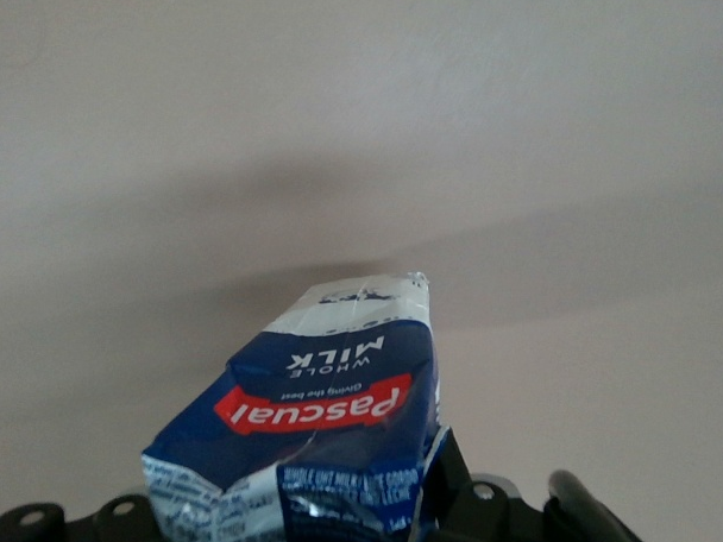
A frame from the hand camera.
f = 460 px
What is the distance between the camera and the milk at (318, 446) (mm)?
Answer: Close to 105mm.
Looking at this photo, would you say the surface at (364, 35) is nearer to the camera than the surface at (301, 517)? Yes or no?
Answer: No
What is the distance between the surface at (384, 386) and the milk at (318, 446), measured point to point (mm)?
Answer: ~33mm
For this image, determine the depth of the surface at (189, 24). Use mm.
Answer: 310mm from the camera.
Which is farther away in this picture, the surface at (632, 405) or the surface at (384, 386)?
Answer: That's the surface at (632, 405).
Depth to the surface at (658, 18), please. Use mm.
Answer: The surface at (658, 18) sits about 312mm away.
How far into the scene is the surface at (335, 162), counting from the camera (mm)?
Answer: Looks like 336mm.
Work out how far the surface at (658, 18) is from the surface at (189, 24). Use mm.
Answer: Around 318mm, point to point.
